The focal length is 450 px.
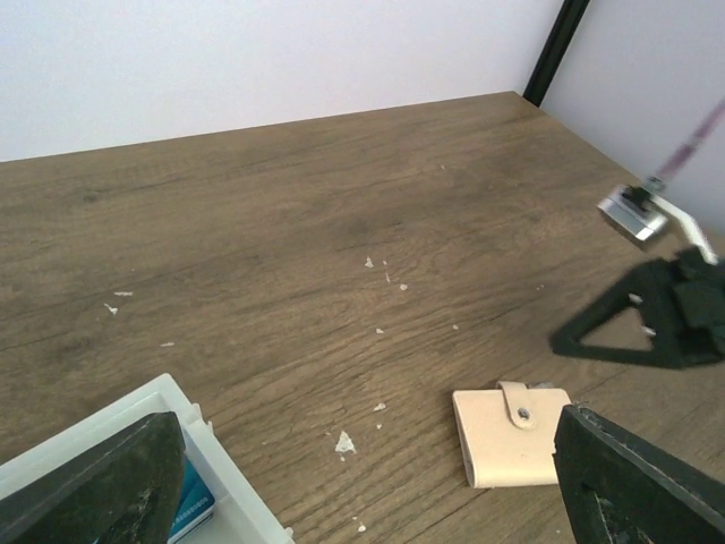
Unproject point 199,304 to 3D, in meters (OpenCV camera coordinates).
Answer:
(-0.151, 0.026, 0.399)

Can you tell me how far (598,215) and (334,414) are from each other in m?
0.46

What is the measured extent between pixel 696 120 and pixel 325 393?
0.68 meters

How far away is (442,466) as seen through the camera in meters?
0.34

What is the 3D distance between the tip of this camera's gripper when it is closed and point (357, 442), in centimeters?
25.9

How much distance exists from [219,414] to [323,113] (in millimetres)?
476

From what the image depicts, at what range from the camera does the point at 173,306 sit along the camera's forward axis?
393 mm

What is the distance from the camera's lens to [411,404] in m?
0.37

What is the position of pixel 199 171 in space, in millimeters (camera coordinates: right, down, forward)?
(-199, -124, 526)

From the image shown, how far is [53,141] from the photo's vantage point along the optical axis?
498 millimetres

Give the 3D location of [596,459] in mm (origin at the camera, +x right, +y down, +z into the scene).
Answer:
(41, 33, 78)

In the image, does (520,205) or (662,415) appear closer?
(662,415)

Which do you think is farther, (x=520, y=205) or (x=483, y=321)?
(x=520, y=205)

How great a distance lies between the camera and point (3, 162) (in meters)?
0.48

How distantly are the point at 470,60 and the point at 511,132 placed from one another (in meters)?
0.14

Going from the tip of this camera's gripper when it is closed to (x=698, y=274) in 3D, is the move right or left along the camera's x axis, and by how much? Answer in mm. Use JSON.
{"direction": "right", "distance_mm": 188}

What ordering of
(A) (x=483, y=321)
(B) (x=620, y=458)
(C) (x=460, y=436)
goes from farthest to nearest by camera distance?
(A) (x=483, y=321) > (C) (x=460, y=436) > (B) (x=620, y=458)

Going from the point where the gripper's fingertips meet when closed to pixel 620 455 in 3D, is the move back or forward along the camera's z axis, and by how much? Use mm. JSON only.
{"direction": "back", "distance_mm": 24}

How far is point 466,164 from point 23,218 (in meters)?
0.53

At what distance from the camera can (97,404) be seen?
1.064 ft

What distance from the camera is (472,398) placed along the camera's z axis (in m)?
0.36

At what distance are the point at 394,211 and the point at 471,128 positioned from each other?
0.895 feet

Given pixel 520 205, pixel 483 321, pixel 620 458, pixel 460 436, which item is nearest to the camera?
pixel 620 458

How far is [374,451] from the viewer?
334 millimetres

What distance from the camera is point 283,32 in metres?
0.55

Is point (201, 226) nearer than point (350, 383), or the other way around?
point (350, 383)

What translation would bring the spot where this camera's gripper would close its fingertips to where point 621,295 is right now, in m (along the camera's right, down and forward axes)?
(0.164, -0.022, 0.190)
